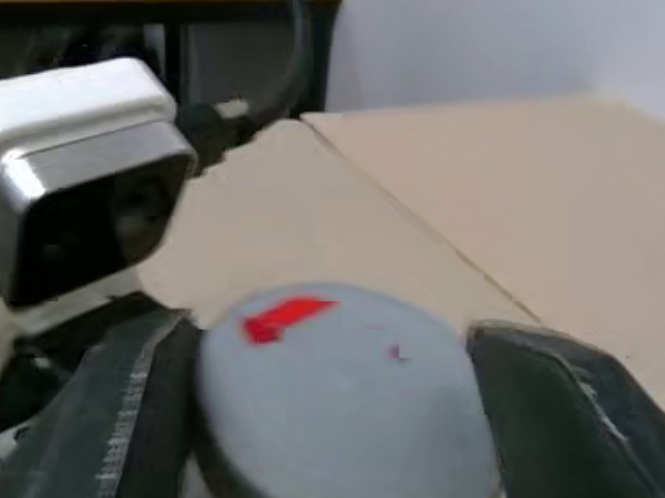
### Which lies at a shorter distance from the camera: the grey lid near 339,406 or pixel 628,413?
Pixel 628,413.

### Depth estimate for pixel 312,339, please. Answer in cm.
Roughly 10.9 centimeters.

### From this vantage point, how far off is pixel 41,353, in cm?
Roughly 16.3 centimeters.

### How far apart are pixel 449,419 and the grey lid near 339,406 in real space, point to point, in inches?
Roughly 0.6 inches.

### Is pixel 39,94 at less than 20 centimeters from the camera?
Yes.

